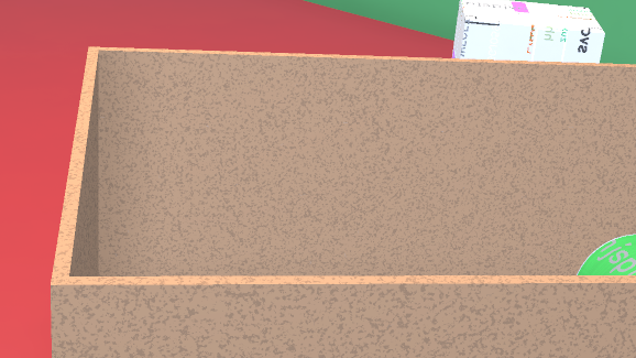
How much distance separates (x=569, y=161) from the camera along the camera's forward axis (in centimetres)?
64.9

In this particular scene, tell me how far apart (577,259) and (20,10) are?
2.614 feet

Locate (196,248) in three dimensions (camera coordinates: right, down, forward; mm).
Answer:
(-73, 42, 636)

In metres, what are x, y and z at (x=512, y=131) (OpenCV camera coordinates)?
(0.117, -0.028, 0.635)

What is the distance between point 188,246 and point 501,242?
0.641ft

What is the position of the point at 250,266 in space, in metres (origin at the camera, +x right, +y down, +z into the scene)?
(-0.041, 0.053, 0.646)

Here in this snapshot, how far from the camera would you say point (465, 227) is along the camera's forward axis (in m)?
0.658

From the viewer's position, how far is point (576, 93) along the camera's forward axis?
630 millimetres

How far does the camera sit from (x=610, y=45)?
1151 mm

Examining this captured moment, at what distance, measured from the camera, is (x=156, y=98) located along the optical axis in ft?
1.944

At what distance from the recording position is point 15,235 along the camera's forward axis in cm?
73.2

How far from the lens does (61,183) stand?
0.813 m

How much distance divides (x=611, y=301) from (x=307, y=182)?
27.3 cm

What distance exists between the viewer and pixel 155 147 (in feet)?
1.984

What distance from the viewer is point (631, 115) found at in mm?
642

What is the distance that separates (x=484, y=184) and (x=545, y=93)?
0.218ft
